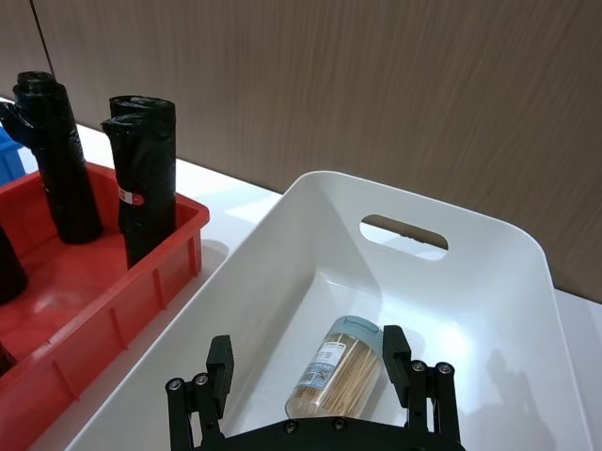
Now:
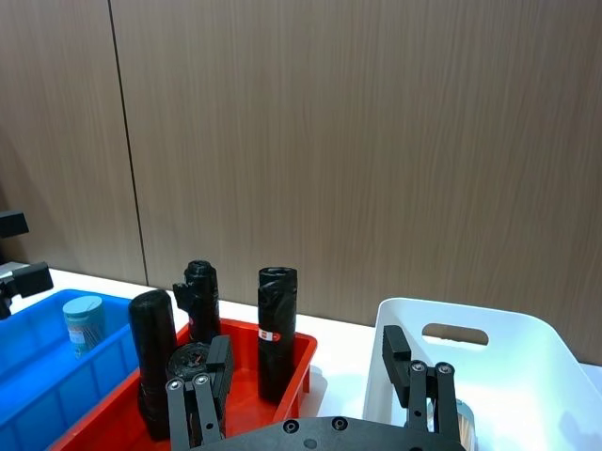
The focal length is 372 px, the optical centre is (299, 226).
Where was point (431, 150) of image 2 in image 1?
out of view
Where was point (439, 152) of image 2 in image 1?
out of view
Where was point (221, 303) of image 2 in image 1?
hidden
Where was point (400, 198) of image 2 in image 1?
[378, 20]
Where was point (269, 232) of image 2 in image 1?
[197, 59]
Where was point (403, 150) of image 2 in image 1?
out of view
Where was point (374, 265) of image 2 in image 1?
[330, 124]
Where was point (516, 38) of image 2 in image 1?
out of view
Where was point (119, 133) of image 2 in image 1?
out of view
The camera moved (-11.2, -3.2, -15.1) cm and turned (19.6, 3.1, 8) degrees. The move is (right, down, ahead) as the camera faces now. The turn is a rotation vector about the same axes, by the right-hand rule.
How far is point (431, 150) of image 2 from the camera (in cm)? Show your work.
Match in image 1: out of view, so can't triangulate
Estimated depth ≈ 50.1 cm
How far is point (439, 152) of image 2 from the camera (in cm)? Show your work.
Match in image 1: out of view, so can't triangulate
Estimated depth ≈ 49.8 cm
